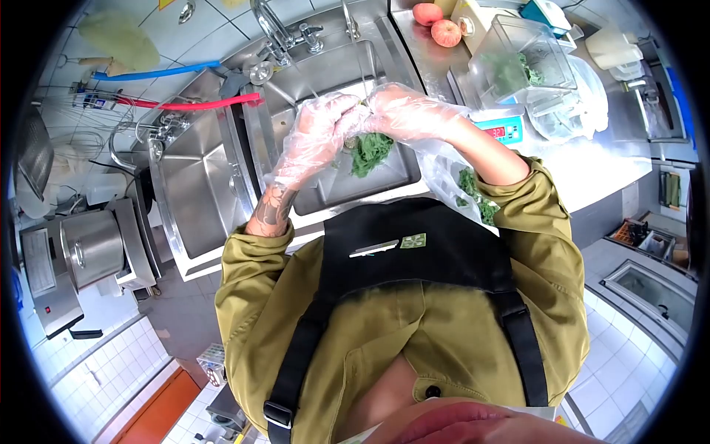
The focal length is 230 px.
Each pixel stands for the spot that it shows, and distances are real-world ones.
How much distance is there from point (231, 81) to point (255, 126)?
17.9cm

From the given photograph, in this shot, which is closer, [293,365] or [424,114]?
[293,365]

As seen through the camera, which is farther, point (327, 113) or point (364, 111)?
point (364, 111)

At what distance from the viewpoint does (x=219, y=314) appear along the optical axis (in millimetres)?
260

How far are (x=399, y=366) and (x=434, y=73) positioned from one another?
0.623 meters

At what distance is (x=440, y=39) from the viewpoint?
412 mm

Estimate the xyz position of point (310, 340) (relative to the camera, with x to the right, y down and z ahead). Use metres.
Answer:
(-0.048, 0.118, 0.204)

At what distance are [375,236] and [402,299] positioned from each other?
143 millimetres

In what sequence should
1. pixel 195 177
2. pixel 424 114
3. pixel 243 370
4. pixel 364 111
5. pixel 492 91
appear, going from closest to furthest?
pixel 243 370, pixel 424 114, pixel 364 111, pixel 492 91, pixel 195 177

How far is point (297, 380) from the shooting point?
0.550 feet

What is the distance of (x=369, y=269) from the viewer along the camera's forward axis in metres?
0.278

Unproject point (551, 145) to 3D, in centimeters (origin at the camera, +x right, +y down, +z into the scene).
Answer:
(59.6, -24.0, 48.4)

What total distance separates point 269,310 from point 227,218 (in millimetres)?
907

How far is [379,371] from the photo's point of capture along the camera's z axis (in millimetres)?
152

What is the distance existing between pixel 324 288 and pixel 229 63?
666 millimetres

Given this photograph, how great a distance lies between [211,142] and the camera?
899 mm

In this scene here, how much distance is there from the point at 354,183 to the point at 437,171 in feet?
1.363

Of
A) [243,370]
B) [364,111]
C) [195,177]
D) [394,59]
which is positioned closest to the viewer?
[243,370]

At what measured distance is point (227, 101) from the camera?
531mm

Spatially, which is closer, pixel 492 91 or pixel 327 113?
pixel 327 113

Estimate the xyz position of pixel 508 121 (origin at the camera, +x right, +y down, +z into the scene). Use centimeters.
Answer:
(37.6, -25.4, 43.9)

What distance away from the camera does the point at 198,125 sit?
784mm

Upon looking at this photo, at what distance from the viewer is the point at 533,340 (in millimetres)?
139
